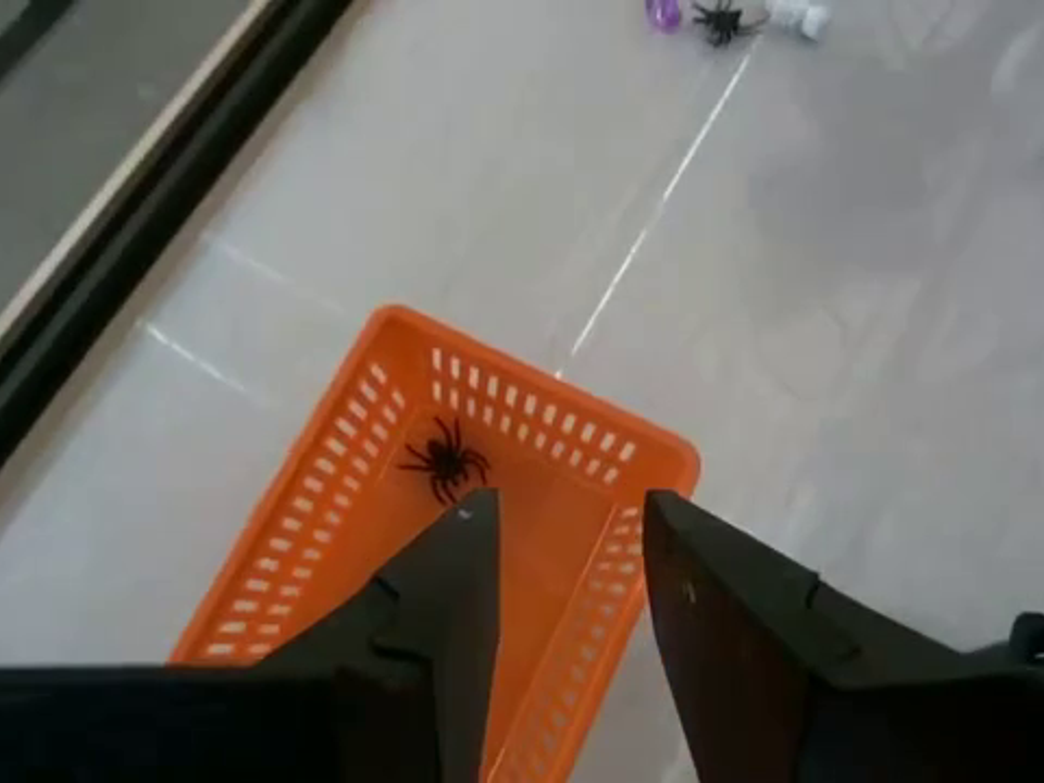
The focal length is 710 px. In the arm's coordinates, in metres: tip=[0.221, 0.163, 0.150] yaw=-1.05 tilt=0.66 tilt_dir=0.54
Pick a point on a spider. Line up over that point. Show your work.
Spider: pixel (442, 460)
Where the gripper would land: (548, 579)
Gap right in the picture ≈ -0.038 m
Gap up in the picture ≈ 0.044 m
Picture right, in the arm's axes = (cos(yaw), sin(yaw)) = (cos(-1.05), sin(-1.05)) = (0.498, -0.867)
Picture up, in the arm's axes = (-sin(yaw), cos(yaw)) = (0.867, 0.498)
Move = gap right * picture right + gap up * picture up = -0.038 * (0.498, -0.867) + 0.044 * (0.867, 0.498) = (0.019, 0.055) m
Target = tip + move = (0.221, 0.163) + (0.019, 0.055) = (0.240, 0.218) m
Distance to move = sqrt(0.019^2 + 0.055^2) = 0.058 m
Lined up to begin with (within 0.02 m)? 0.058 >= 0.02, so no
